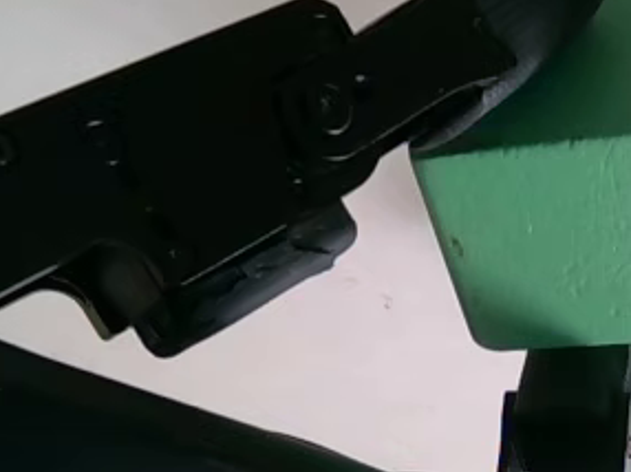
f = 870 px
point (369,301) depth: 39cm
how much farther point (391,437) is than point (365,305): 7cm
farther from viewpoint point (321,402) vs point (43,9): point (321,402)
